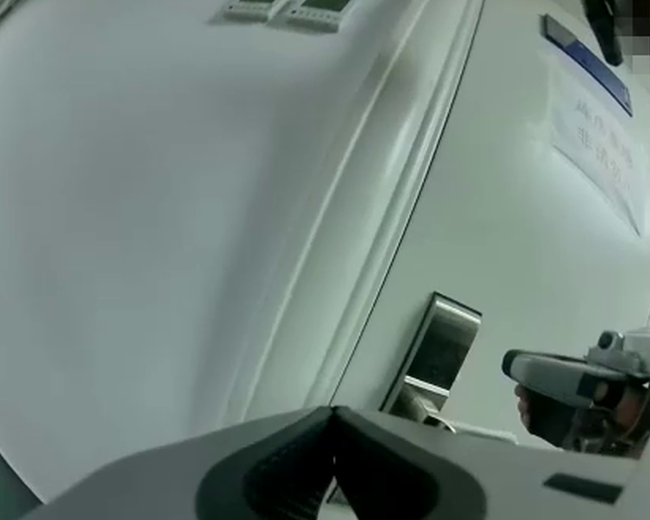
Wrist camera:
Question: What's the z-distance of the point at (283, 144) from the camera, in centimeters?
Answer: about 27.0 centimeters

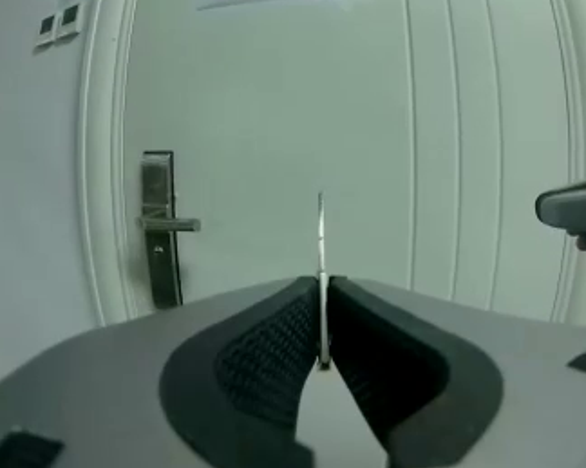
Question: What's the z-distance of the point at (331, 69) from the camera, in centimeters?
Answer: about 39.0 centimeters

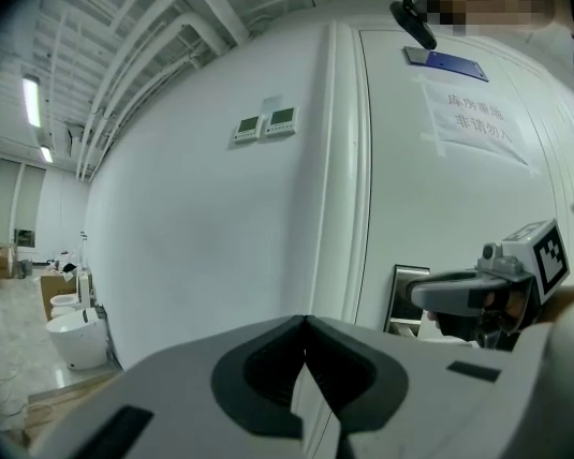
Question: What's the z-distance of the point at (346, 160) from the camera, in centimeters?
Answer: about 30.8 centimeters

